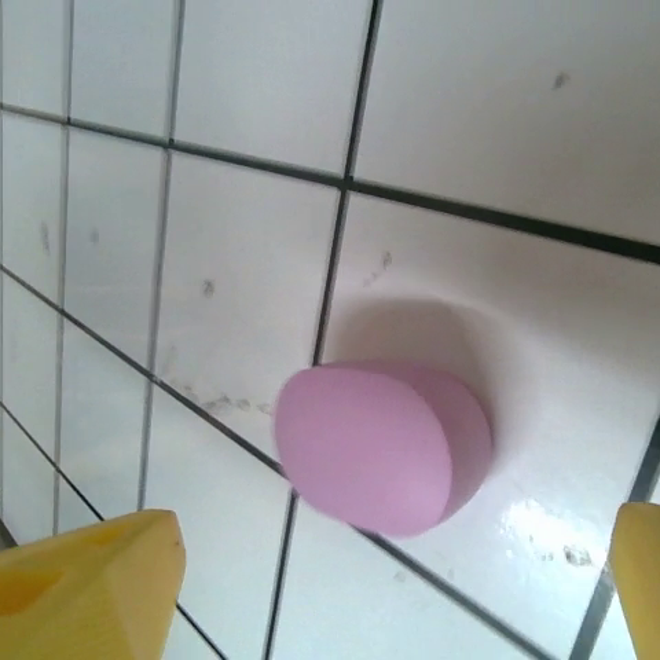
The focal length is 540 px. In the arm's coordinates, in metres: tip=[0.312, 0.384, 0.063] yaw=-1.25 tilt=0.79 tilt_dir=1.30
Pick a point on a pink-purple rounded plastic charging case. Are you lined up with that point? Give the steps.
Pink-purple rounded plastic charging case: pixel (382, 443)
Spot straight below the gripper: (528, 467)
Error right in the picture: about -0.025 m
Error up in the picture: about 0.007 m
Picture right, in the arm's axes = (cos(yaw), sin(yaw)) = (cos(-1.25), sin(-1.25)) = (0.315, -0.949)
Picture up, in the arm's axes = (-sin(yaw), cos(yaw)) = (0.949, 0.315)
Move = error right * picture right + error up * picture up = -0.025 * (0.315, -0.949) + 0.007 * (0.949, 0.315) = (-0.001, 0.026) m
Target = tip + move = (0.312, 0.384) + (-0.001, 0.026) = (0.311, 0.410) m
Distance to move = sqrt((-0.001)^2 + 0.026^2) = 0.026 m
Lined up (within 0.02 m)? 0.026 >= 0.02, so no
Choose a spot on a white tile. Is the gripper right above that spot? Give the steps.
White tile: pixel (552, 110)
Spot straight below the gripper: (528, 467)
Error right in the picture: about 0.007 m
Error up in the picture: about 0.082 m
Picture right, in the arm's axes = (cos(yaw), sin(yaw)) = (cos(-1.25), sin(-1.25)) = (0.315, -0.949)
Picture up, in the arm's axes = (-sin(yaw), cos(yaw)) = (0.949, 0.315)
Move = error right * picture right + error up * picture up = 0.007 * (0.315, -0.949) + 0.082 * (0.949, 0.315) = (0.080, 0.019) m
Target = tip + move = (0.312, 0.384) + (0.080, 0.019) = (0.392, 0.403) m
Distance to move = sqrt(0.080^2 + 0.019^2) = 0.082 m
Lined up (within 0.02 m)? 0.082 >= 0.02, so no
